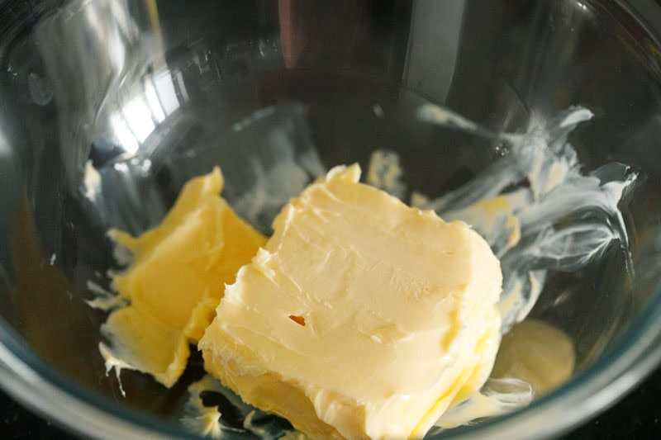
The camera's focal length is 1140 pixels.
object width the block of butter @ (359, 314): 7.5 centimetres
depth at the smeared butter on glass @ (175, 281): 34.4 centimetres
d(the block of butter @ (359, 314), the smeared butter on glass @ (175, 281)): 6.2 centimetres
